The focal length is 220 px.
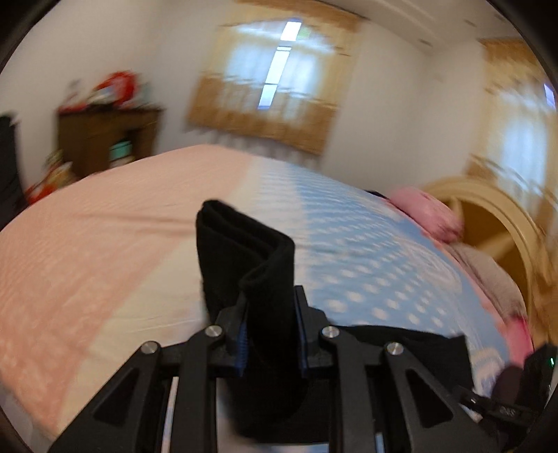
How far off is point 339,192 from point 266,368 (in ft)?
3.72

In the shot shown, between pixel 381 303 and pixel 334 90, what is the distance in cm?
229.9

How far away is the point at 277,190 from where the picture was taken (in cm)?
75.8

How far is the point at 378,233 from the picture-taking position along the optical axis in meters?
0.70

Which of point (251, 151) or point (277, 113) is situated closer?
point (277, 113)

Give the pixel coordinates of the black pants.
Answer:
[243, 254]

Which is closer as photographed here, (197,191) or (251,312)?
(251,312)

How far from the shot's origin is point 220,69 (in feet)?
5.60

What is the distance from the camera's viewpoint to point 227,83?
179.2cm

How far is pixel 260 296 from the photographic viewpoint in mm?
85

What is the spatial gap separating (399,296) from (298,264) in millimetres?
239

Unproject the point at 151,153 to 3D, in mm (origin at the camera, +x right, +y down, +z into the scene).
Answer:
(-1380, -972, 2026)

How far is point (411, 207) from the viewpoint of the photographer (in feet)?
3.98

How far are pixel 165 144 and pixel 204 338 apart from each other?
2634mm

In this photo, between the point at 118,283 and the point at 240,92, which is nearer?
the point at 118,283

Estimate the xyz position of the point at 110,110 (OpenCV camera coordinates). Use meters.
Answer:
(-1.286, -1.006, 1.091)

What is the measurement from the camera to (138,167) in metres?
0.56

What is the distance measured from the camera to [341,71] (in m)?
1.72
